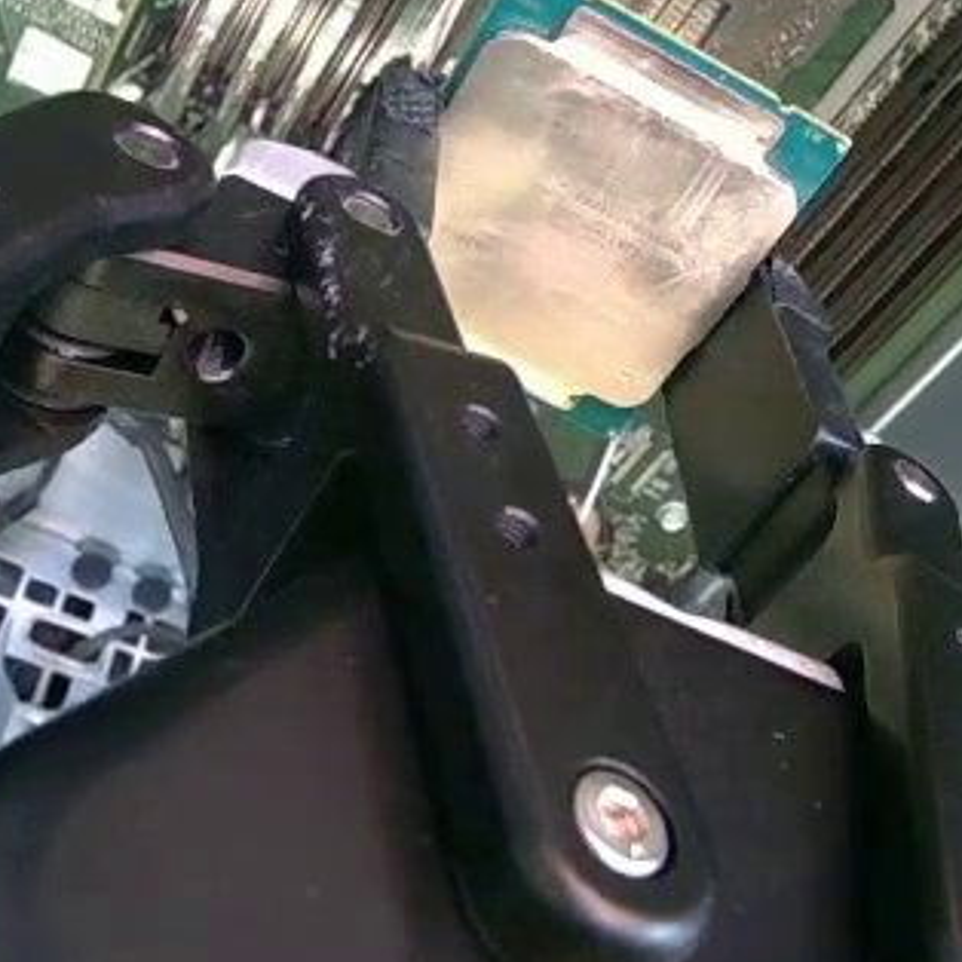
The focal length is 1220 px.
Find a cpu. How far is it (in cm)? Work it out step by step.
Position in the image: (611, 219)
Endpoints: (438, 120), (739, 292)
Apparent size = √((739 − 438)² + (292 − 120)²) = 347 px
Physical size ≈ 4.2 cm
Distance = focal length × physical size / apparent size = 1220 × 4.2 / 347 = 14.8 cm
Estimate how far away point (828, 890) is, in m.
0.073
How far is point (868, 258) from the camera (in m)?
0.252
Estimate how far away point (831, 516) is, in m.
0.117
